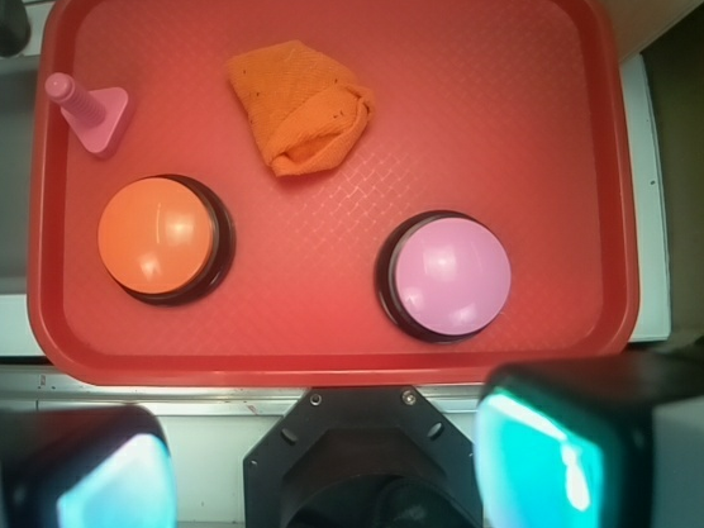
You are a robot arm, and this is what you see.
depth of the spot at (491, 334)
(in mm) 288
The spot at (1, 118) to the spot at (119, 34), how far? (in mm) 105
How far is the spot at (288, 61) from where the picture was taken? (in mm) 264
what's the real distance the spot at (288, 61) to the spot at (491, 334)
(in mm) 225
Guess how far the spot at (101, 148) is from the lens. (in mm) 264
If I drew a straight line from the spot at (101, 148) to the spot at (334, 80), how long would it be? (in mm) 159
